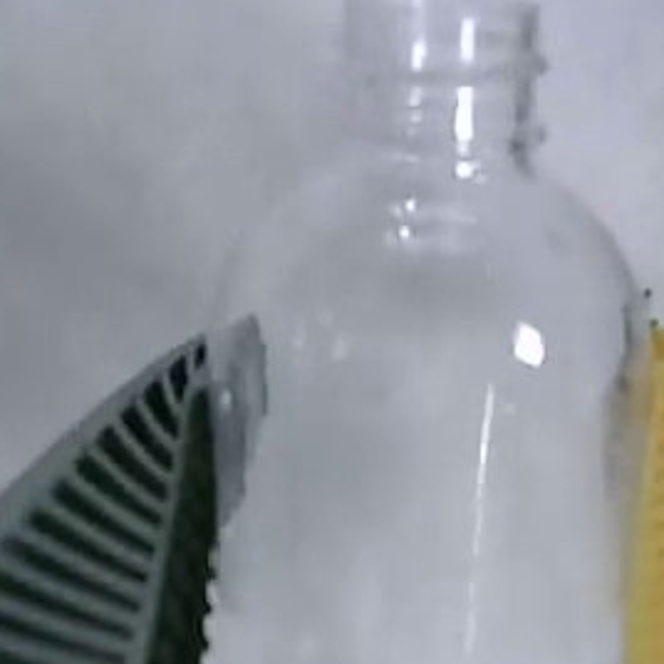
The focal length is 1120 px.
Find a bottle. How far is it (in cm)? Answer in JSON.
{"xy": [471, 593], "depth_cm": 12.5}
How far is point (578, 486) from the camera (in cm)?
12.6
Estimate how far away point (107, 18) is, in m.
0.152
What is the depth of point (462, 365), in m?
0.126
